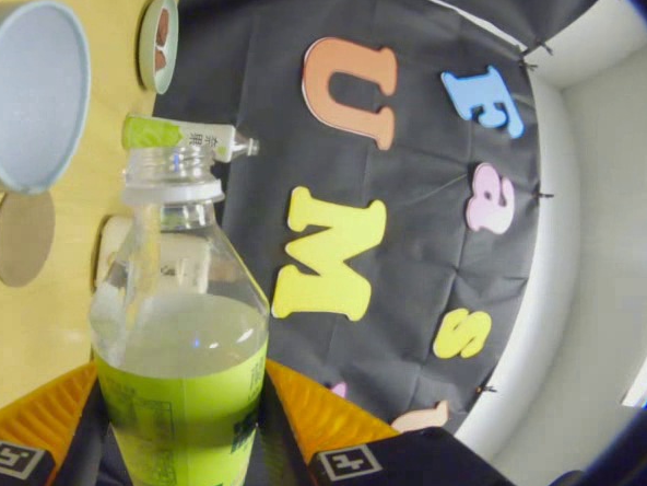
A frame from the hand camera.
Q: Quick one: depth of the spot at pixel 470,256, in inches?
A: 41
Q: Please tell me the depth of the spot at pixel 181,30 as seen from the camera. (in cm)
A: 62
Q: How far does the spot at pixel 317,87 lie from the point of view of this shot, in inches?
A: 31
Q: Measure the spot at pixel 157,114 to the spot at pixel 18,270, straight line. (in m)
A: 0.56
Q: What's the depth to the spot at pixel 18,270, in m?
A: 0.21
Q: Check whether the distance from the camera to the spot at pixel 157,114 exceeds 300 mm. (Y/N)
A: Y.
